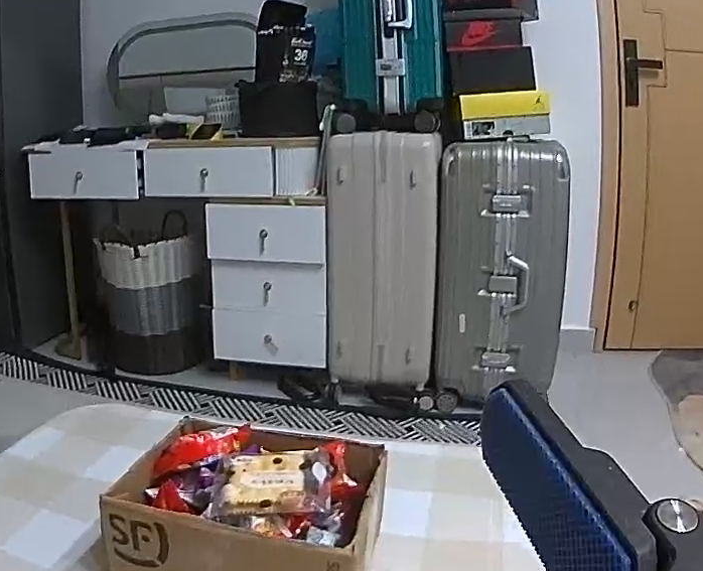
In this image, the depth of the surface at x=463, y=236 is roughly 1601 millimeters.
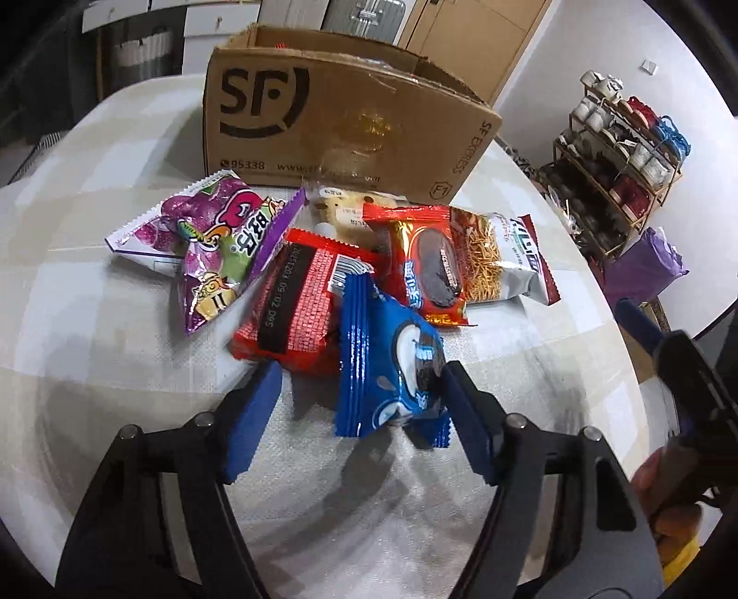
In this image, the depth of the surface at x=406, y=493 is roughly 115 millimeters.
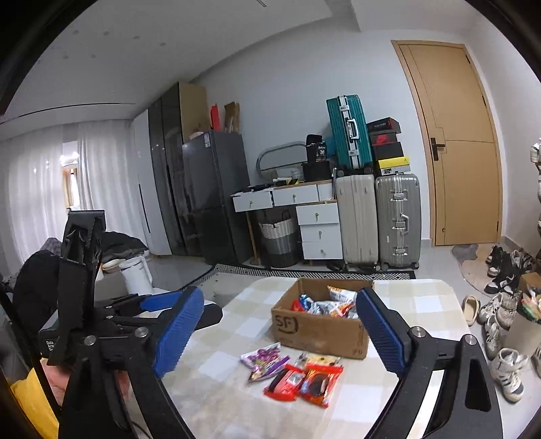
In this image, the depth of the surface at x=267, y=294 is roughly 661 millimeters.
